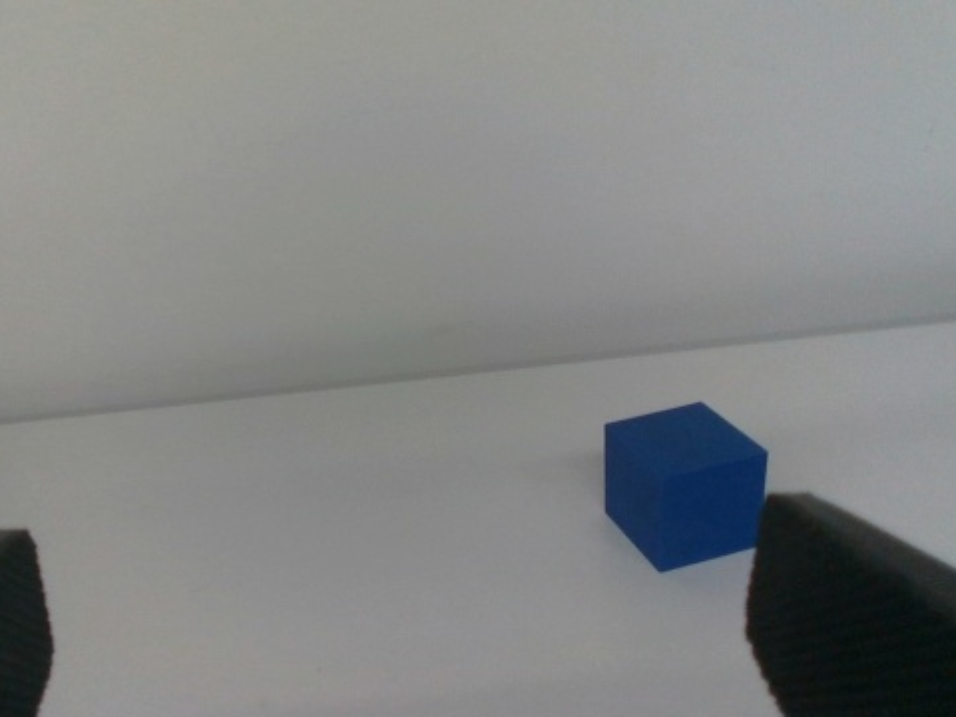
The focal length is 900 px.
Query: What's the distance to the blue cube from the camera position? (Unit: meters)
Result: 0.386
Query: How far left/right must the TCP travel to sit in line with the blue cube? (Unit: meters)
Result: right by 0.134
